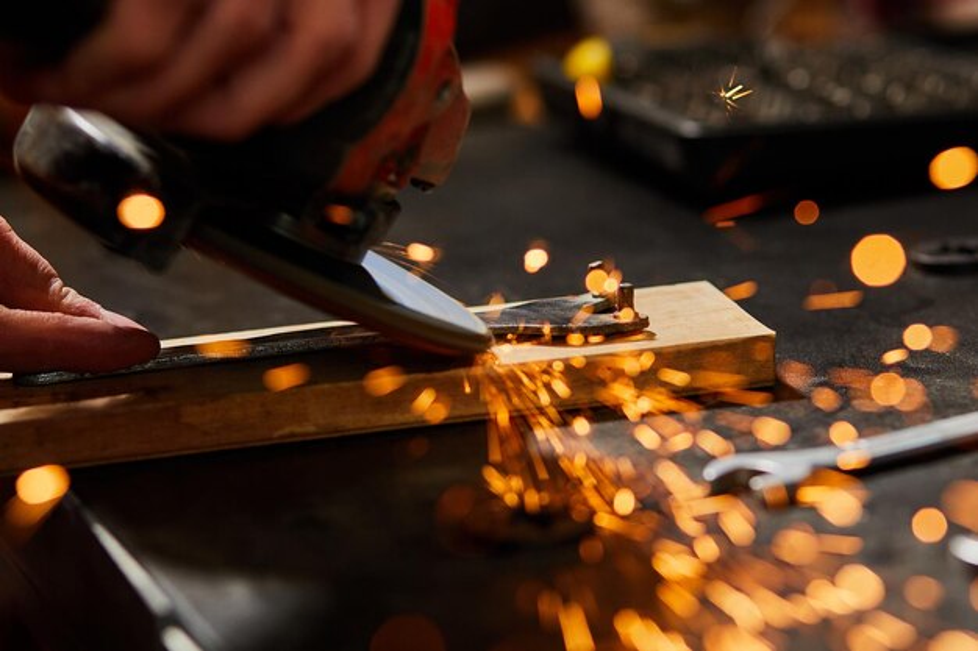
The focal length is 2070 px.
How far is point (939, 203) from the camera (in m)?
1.084
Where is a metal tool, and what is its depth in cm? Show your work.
Pixel: (352, 334)
Edge pixels: (14, 377), (642, 316)
Apparent size = √((642 − 14)² + (377 − 316)²) = 631 px
Real size ≈ 25.0 cm
Depth = focal length × real size ÷ apparent size = 2070 × 25.0 ÷ 631 = 82.0 cm
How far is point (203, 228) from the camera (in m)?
0.738
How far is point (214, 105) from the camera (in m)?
0.692
